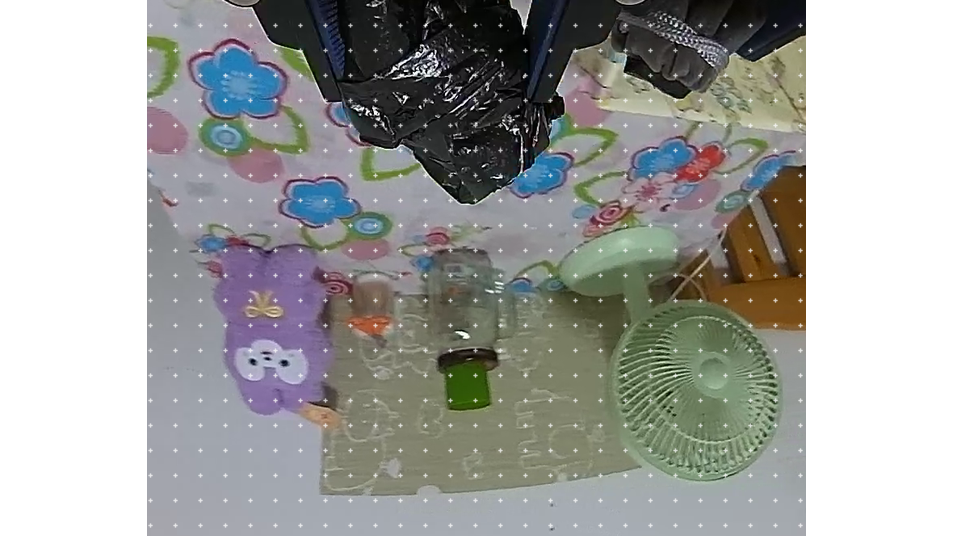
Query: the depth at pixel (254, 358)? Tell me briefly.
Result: Depth: 0.549 m.
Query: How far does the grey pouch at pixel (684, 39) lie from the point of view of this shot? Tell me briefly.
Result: Close to 0.132 m.
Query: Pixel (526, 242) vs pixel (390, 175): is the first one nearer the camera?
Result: no
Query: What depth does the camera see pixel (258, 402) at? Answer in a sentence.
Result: The camera is 0.586 m from pixel (258, 402).
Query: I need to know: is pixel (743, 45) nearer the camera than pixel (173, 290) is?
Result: yes
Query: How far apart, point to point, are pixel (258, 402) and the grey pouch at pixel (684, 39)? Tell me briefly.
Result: Close to 0.622 m.
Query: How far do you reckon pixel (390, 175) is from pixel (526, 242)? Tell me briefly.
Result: ~0.214 m
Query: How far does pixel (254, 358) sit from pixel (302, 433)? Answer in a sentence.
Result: I'd say 0.132 m.
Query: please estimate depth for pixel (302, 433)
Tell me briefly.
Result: Somewhere near 0.609 m.
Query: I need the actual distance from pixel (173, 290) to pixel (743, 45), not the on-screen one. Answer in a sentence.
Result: My estimate is 0.762 m.
